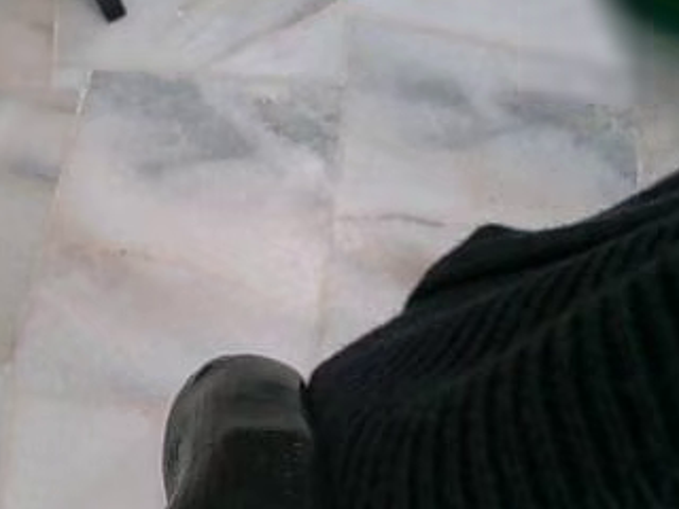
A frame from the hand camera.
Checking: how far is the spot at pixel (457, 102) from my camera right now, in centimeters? 88.2cm
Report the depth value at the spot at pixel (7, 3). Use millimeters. 935mm
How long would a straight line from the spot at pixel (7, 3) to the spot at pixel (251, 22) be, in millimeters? 269mm
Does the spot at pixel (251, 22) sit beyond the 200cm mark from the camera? no
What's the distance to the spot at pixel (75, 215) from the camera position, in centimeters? 81.9cm
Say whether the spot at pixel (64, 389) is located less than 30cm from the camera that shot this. no
